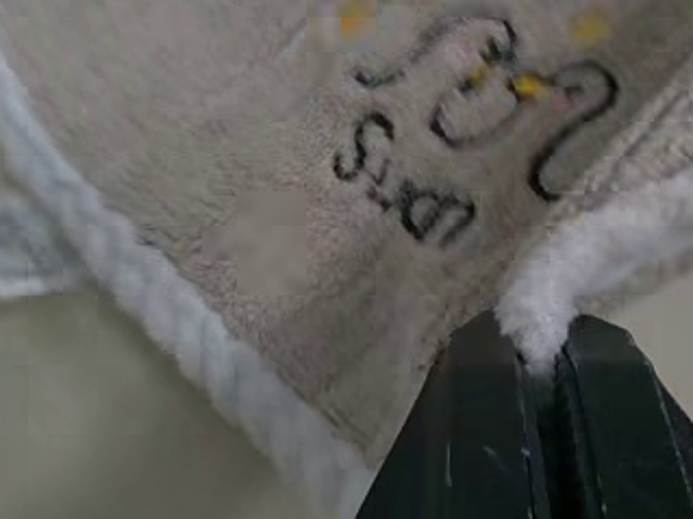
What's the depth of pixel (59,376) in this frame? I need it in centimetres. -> 15.2 cm.
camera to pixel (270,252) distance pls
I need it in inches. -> 5.6 in.
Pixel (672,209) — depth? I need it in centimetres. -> 8.6 cm.
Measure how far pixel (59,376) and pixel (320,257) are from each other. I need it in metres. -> 0.050 m.
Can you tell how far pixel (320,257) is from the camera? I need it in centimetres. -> 14.1 cm.
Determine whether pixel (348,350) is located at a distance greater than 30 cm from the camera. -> No.
